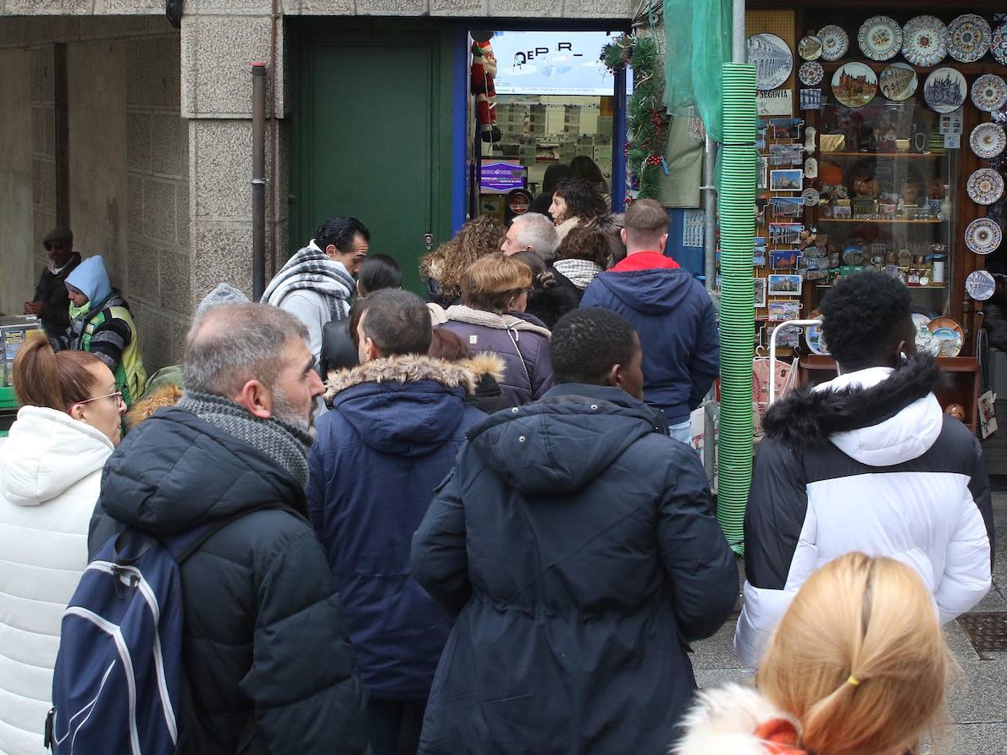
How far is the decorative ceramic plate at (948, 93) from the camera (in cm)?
748.8
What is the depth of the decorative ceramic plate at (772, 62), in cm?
722.3
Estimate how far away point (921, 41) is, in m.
7.340
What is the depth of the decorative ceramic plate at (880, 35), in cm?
731.6
